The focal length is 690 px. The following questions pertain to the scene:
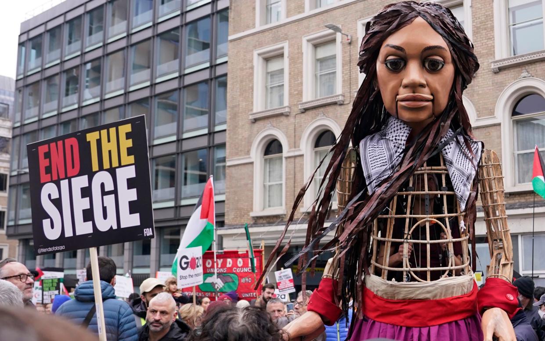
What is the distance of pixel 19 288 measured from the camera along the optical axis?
5090mm

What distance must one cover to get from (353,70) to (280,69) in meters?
2.99

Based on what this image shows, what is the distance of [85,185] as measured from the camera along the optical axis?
4305 millimetres

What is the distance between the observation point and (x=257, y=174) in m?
21.0

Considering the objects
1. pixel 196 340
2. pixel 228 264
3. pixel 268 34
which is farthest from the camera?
pixel 268 34

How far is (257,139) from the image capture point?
21031 millimetres

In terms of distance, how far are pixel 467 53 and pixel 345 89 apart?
1583cm

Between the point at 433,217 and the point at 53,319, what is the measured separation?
2.36 meters

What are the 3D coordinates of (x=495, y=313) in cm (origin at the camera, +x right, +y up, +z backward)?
(89, -57, -276)

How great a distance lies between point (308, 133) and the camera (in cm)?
1966

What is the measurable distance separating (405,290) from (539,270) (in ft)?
44.1

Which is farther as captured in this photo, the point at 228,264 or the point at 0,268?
the point at 228,264

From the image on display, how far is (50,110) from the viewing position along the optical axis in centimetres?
3216

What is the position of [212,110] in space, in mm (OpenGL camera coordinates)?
(-2133, 2125, -24609)

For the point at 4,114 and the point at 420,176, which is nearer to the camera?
the point at 420,176

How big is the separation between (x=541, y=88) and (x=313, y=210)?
531 inches

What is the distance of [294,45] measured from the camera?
66.6 ft

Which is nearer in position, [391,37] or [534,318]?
[391,37]

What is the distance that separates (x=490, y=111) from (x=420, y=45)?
13734 millimetres

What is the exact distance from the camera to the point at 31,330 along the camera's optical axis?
0.74 meters

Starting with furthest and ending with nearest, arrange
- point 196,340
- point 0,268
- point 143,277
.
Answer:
point 143,277, point 0,268, point 196,340

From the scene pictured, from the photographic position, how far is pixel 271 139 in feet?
68.9

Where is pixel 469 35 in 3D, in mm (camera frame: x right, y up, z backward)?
(4664, 3194, -16422)
